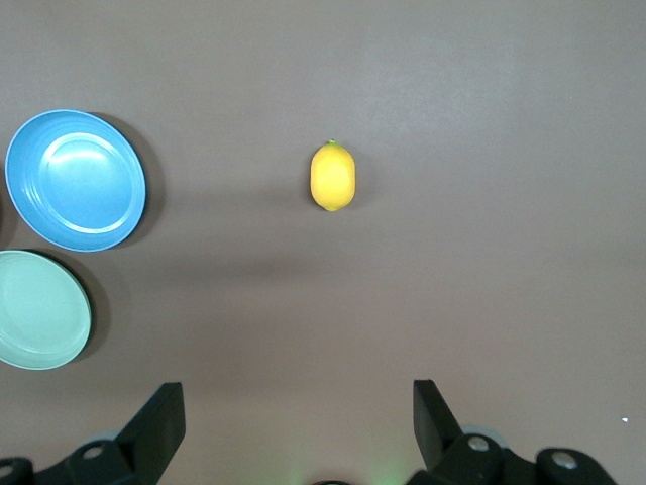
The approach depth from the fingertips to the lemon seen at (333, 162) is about 13.7 inches.
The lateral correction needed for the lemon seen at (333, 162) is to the right.
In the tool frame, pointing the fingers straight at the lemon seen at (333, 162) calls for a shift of 1.0 inches to the right and 4.9 inches up.
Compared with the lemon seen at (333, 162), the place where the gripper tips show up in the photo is lower.
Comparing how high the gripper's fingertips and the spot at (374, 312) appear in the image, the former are lower.
